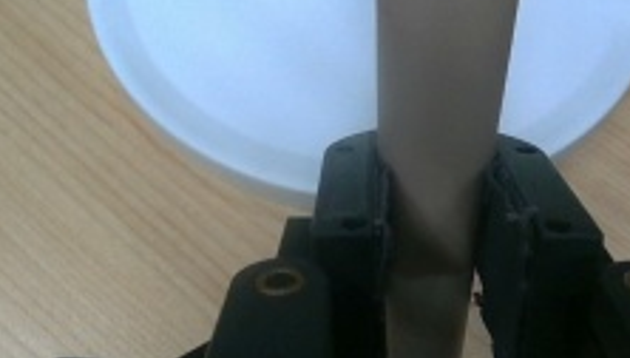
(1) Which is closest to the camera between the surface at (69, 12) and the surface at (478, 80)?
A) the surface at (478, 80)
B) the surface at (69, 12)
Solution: A
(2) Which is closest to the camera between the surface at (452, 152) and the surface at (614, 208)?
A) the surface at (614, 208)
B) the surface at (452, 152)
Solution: B
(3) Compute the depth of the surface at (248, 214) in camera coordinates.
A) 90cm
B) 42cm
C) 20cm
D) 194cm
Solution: C
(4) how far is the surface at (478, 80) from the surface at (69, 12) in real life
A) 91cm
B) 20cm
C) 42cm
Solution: B
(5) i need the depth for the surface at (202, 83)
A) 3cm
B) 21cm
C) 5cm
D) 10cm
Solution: B
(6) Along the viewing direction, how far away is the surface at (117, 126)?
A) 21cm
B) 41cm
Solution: A
